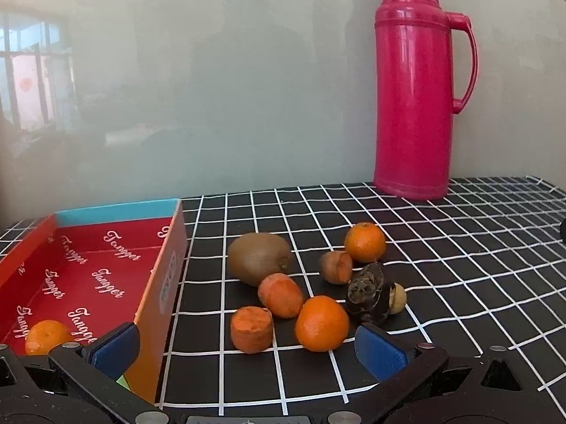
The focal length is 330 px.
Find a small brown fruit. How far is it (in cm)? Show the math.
Pixel: (335, 267)
Edges: (336, 250), (336, 284)
Apparent span = 284 - 250 = 34 px
True span ≈ 3.0 cm
Distance = focal length · true span / apparent span = 330 · 3.0 / 34 = 29.1 cm
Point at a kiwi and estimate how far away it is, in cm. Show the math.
Pixel: (260, 257)
Edges: (228, 270), (288, 243)
Apparent span = √((288 - 228)² + (270 - 243)²) = 66 px
True span ≈ 5.8 cm
Distance = focal length · true span / apparent span = 330 · 5.8 / 66 = 29.0 cm
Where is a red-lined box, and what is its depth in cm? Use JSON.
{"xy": [87, 277], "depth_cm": 32.1}
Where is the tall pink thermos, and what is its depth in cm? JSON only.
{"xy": [416, 83], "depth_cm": 38.9}
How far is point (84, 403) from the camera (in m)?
0.061
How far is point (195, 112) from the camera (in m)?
0.501
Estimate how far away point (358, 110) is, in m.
0.508
